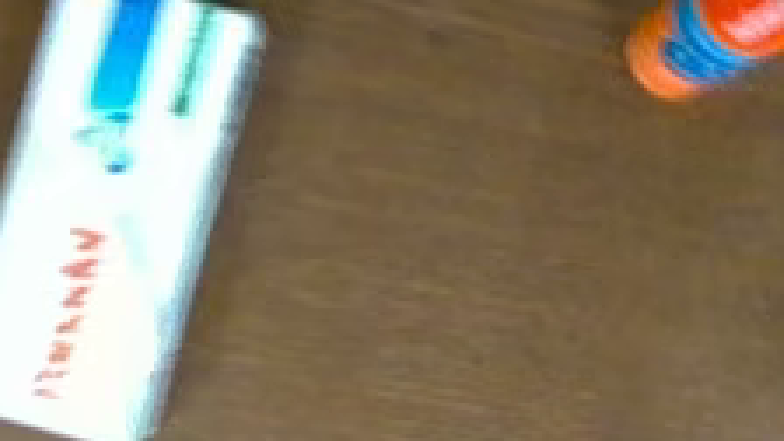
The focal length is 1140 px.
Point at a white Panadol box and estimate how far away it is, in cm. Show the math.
Location: (148, 57)
Edges: (5, 184), (205, 237)
Apparent span = sqrt((205 - 5)^2 + (237 - 184)^2) = 207 px
Actual span ≈ 5.5 cm
Distance = focal length * actual span / apparent span = 1140 * 5.5 / 207 = 30.3 cm
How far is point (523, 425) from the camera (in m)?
0.329
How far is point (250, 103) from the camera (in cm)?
33.3
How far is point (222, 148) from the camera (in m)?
0.317
